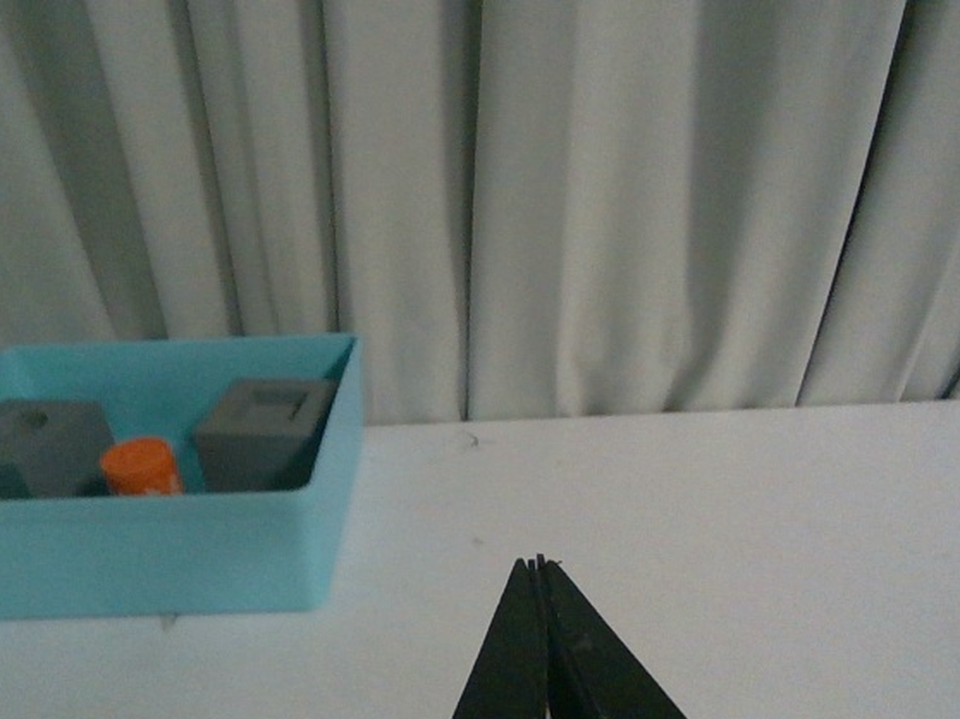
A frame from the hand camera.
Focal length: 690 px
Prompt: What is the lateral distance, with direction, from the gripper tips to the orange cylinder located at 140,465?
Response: Seen from the wrist camera, the orange cylinder located at 140,465 is offset from the fingertips by 22.1 centimeters to the left.

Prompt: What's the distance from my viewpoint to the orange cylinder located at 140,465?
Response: In camera coordinates, the orange cylinder located at 140,465 has a depth of 46.1 centimeters.

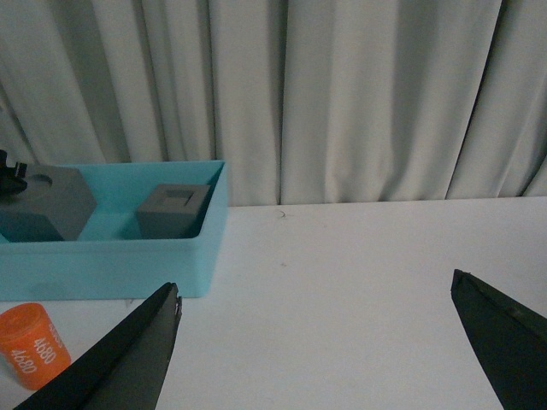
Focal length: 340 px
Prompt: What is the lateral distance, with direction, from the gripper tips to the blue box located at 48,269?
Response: Seen from the wrist camera, the blue box located at 48,269 is offset from the fingertips by 29.0 centimeters to the left.

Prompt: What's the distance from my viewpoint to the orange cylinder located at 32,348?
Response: In camera coordinates, the orange cylinder located at 32,348 has a depth of 32.1 centimeters.

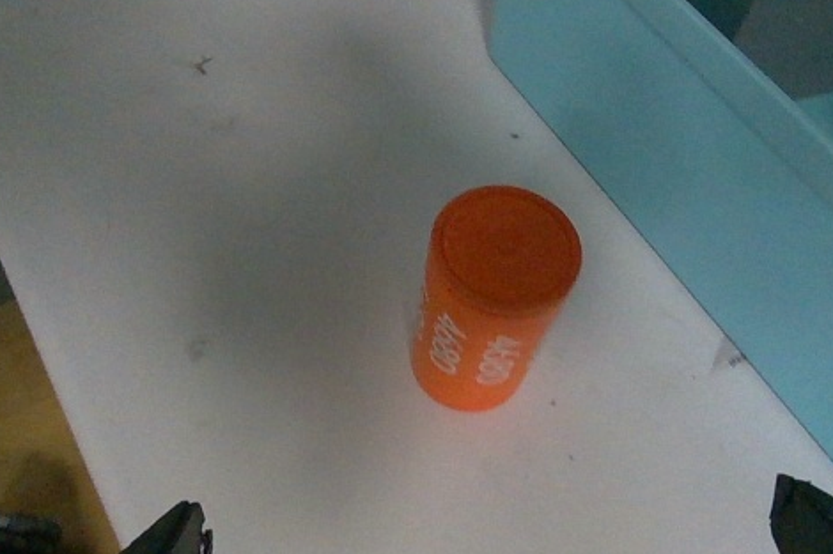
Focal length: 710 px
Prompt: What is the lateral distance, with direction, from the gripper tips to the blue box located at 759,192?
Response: Seen from the wrist camera, the blue box located at 759,192 is offset from the fingertips by 11.1 centimeters to the right.

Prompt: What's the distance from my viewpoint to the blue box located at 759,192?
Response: In camera coordinates, the blue box located at 759,192 has a depth of 23.5 centimeters.

